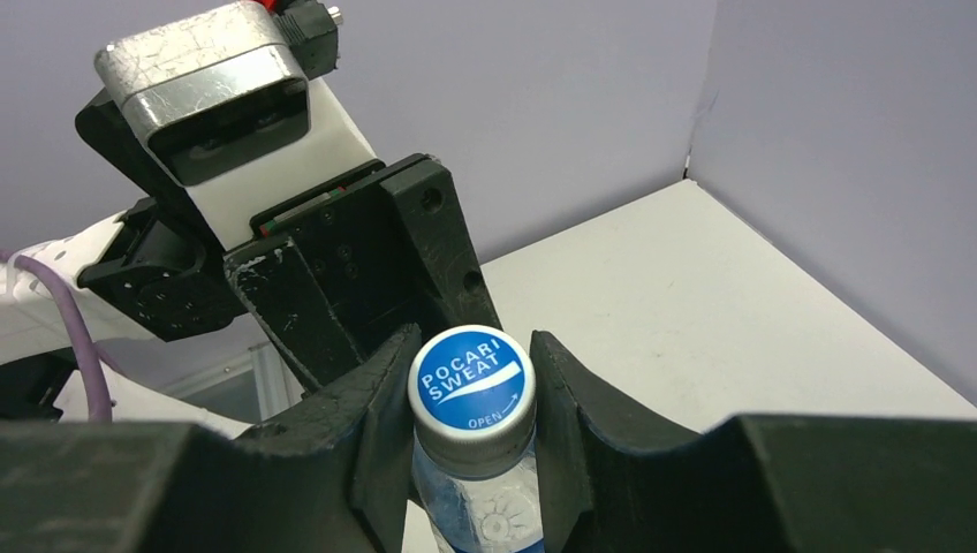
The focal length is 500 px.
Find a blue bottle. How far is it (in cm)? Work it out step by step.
Pixel: (472, 377)
Opposite edges: (415, 442), (533, 437)
Size in pixels = sqrt((533 - 415)**2 + (442 - 437)**2) = 118 px
Physical size ~ 2.8 cm
Distance = focal length * physical size / size in pixels = 500 * 2.8 / 118 = 11.9 cm
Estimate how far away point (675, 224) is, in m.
0.869
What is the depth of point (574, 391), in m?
0.095
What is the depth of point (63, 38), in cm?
45.1
